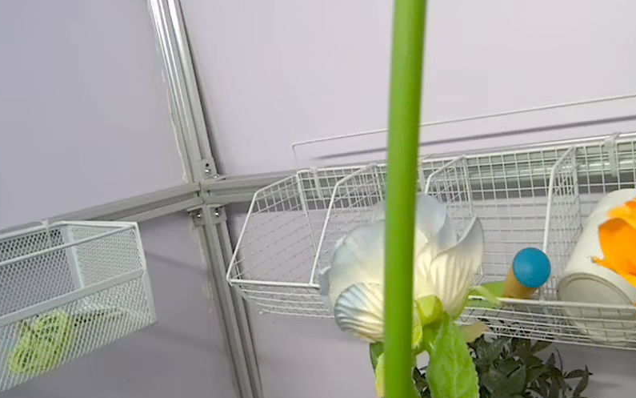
1. Which is nearest the camera out of the spot at pixel (621,84) and the spot at pixel (307,66)?
[1] the spot at pixel (307,66)
[2] the spot at pixel (621,84)
[2] the spot at pixel (621,84)
2. Looking from the camera, how much further away is the spot at pixel (277,156) than the spot at pixel (605,8)?
[1] 21.2 inches
[2] 11.9 inches
[3] 67.2 inches
[4] 37.8 inches
[2] 11.9 inches
3. What's the distance to the spot at pixel (342,264) from the camera position?
[1] 6.2 inches
[2] 10.1 inches
[2] 10.1 inches
4. distance camera the spot at pixel (98,327)
[1] 8.8 inches
[2] 21.8 inches
[3] 13.8 inches
[2] 21.8 inches
5. How far is the spot at pixel (307,66) from the spot at pixel (277,156)?
[1] 3.1 inches
[2] 5.0 inches
[2] 5.0 inches
